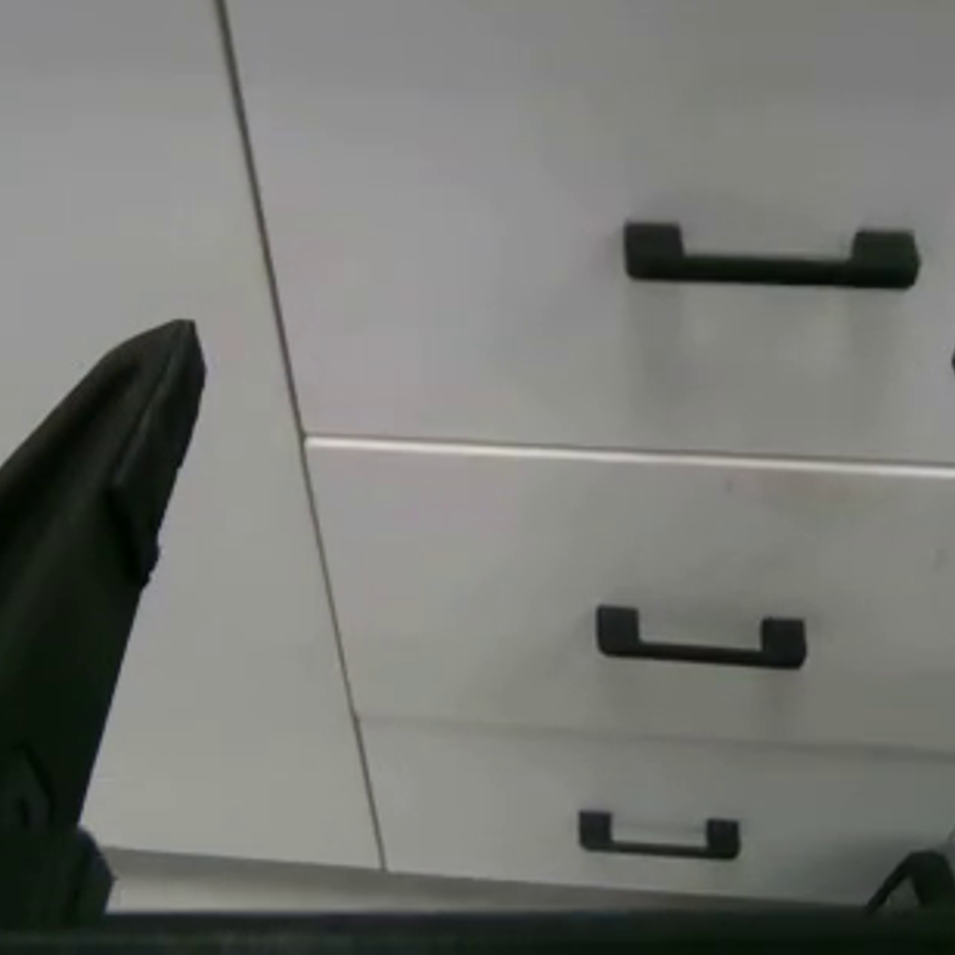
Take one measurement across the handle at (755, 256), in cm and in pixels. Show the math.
Real span ≈ 10.2 cm
Endpoints: (624, 253), (918, 261)
Span in the image = √((918 − 624)² + (261 − 253)²) = 294 px
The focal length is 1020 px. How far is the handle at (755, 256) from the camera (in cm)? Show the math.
Depth = focal length × real span / span in the image = 1020 × 10.2 / 294 = 35.4 cm
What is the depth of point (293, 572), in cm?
49.6
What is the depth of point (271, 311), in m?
0.399
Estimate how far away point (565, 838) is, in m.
0.650
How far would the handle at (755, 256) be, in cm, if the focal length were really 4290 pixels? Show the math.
Depth = focal length × real span / span in the image = 4290 × 10.2 / 294 = 148.8 cm
